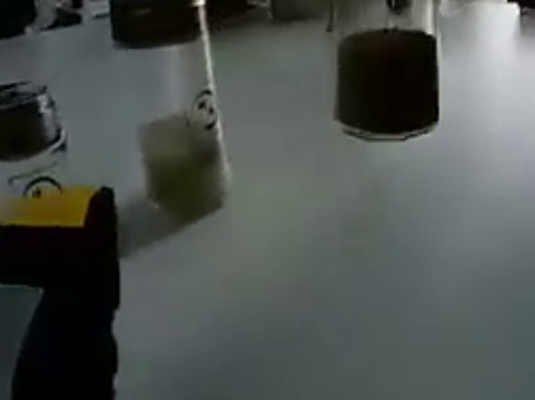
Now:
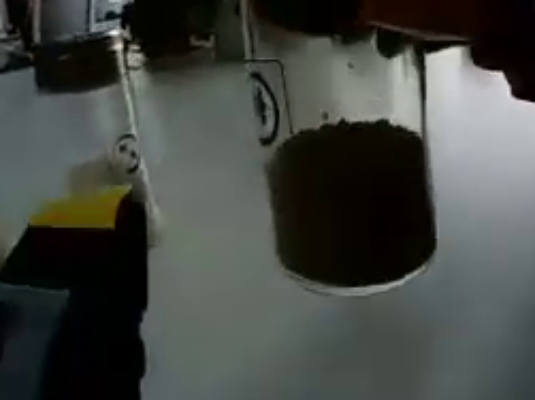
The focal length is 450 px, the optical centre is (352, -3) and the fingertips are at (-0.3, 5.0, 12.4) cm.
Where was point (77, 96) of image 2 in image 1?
[150, 52]
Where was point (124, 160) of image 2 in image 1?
[202, 117]
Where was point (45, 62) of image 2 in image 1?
[120, 18]
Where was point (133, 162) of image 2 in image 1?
[210, 119]
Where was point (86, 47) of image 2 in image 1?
[164, 3]
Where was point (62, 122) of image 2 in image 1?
[131, 79]
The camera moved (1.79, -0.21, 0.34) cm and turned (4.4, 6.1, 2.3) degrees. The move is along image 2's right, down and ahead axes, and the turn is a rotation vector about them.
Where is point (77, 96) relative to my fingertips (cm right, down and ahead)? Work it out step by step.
Same point in image 1: (150, 52)
Lens distortion: too large to triangulate
Estimated depth: about 18.7 cm
Right of the camera: about -13.5 cm
Down from the camera: about 4.9 cm
From the fingertips = (right, down, depth) - fingertips = (-13.5, 4.9, 18.7) - (-0.3, 5.0, 12.4) = (-13.2, -0.1, 6.3) cm
If I closed now, would that point be between the fingertips? no
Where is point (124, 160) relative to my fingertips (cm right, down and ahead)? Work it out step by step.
Same point in image 1: (202, 117)
Lens distortion: too large to triangulate
Estimated depth: about 19.9 cm
Right of the camera: about -11.7 cm
Down from the camera: about 8.4 cm
From the fingertips = (right, down, depth) - fingertips = (-11.7, 8.4, 19.9) - (-0.3, 5.0, 12.4) = (-11.4, 3.4, 7.5) cm
If I closed now, would that point be between the fingertips? no
